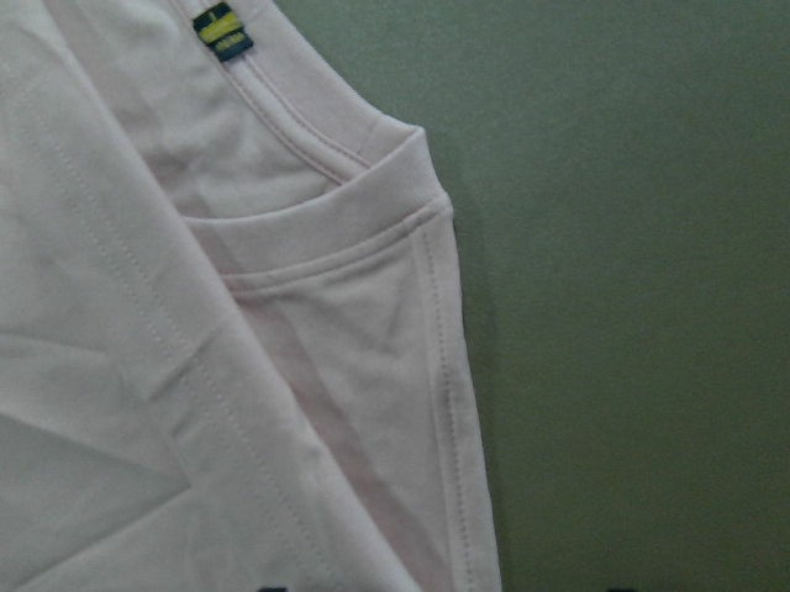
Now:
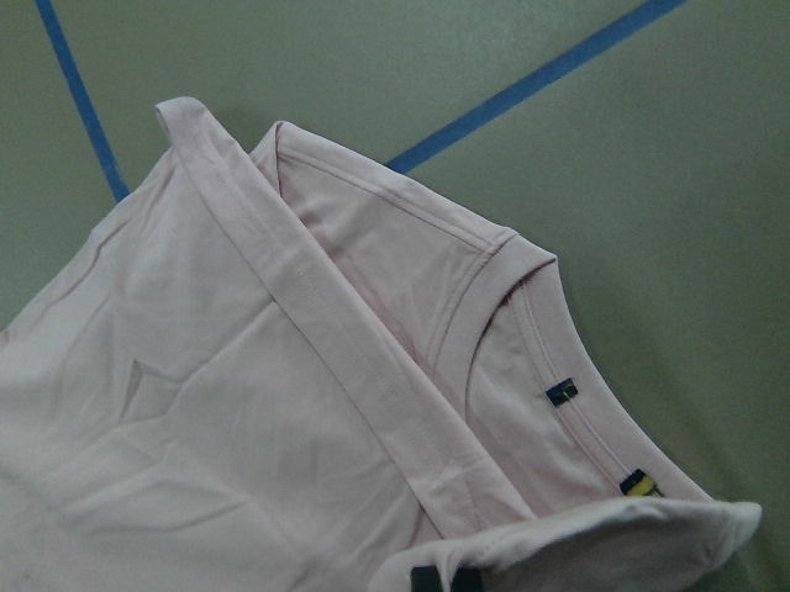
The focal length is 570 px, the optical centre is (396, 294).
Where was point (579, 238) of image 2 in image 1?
out of view
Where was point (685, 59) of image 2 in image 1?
out of view
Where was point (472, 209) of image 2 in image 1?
out of view
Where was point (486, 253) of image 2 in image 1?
out of view
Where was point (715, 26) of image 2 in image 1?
out of view
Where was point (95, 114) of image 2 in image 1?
out of view
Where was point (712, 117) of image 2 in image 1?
out of view
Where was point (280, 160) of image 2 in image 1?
out of view
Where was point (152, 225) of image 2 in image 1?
out of view
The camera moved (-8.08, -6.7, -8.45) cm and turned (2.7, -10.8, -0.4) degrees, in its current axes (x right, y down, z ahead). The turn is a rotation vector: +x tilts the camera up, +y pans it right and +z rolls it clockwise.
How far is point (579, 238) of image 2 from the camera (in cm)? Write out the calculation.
In image 1: out of view, so can't triangulate
Depth ≈ 25.9 cm
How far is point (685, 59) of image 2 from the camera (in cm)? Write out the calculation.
In image 1: out of view, so can't triangulate
Depth ≈ 25.6 cm
